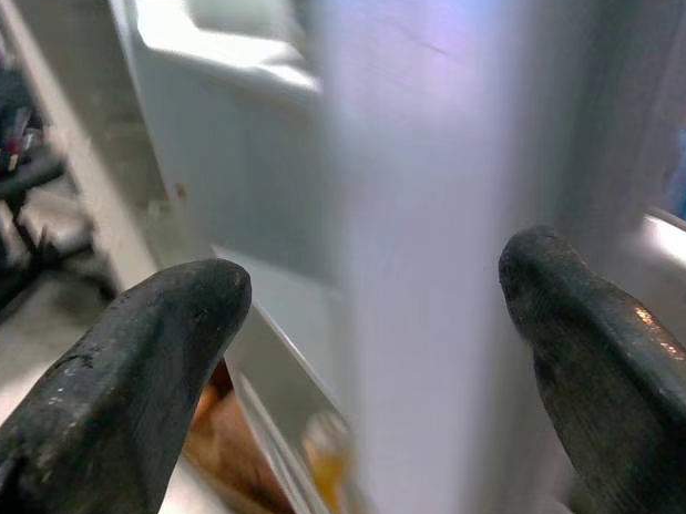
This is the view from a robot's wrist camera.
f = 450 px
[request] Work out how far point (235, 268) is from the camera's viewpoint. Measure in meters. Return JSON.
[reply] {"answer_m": 0.10}
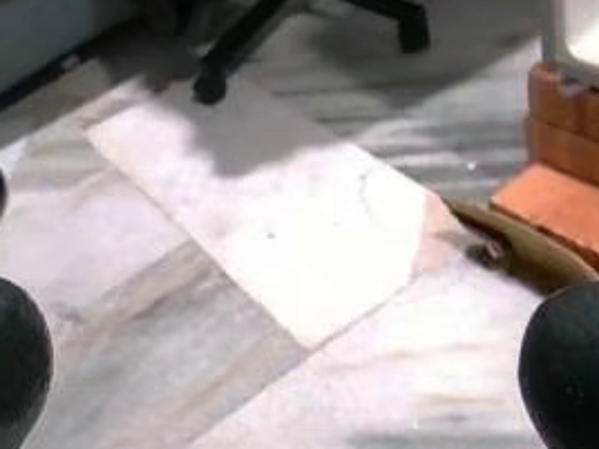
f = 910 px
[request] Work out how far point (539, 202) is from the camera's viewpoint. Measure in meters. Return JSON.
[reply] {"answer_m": 1.10}
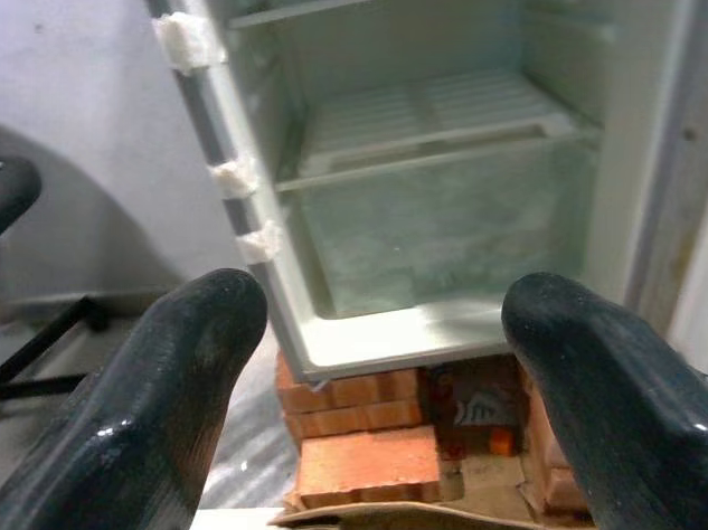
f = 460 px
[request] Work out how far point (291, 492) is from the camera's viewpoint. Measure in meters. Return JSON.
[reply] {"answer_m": 0.70}
